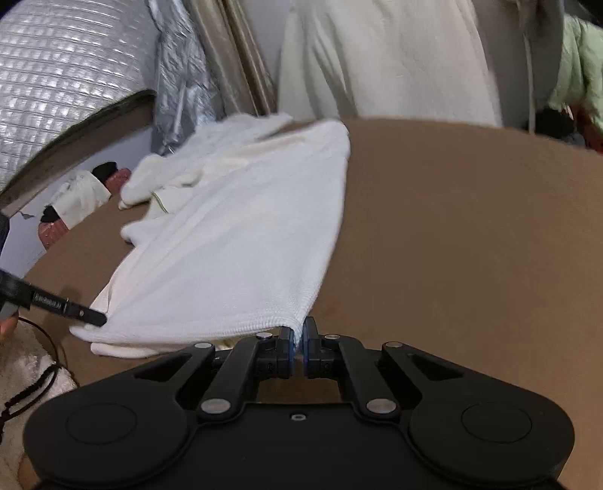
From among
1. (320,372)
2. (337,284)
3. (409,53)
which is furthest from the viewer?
(409,53)

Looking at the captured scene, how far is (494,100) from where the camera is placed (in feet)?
1.926

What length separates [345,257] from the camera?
278mm

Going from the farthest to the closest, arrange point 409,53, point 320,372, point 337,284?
point 409,53 → point 337,284 → point 320,372

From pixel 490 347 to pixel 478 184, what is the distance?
0.254 metres

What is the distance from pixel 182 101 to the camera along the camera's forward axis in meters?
1.073

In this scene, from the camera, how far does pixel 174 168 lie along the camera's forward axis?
2.045ft

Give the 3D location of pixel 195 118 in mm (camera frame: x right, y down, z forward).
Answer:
(-470, -673, 1134)

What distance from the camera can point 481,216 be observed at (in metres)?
0.272

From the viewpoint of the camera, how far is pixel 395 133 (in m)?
0.515

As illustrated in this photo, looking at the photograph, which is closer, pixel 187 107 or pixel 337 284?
pixel 337 284

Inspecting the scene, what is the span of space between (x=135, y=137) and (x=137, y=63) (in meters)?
0.363

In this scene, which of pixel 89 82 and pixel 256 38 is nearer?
pixel 89 82

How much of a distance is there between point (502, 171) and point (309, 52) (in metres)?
0.805

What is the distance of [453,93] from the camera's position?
24.03 inches

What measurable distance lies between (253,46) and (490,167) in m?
1.356

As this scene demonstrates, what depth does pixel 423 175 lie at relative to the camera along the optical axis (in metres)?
0.363

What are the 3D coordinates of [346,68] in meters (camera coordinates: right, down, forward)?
(0.166, -0.626, 0.736)

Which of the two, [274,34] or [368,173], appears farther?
[274,34]

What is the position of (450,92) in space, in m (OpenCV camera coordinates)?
(0.454, -0.495, 0.614)

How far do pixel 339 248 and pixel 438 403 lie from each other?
0.242 meters

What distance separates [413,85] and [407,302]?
0.773 m

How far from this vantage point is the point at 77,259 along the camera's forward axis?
475 millimetres
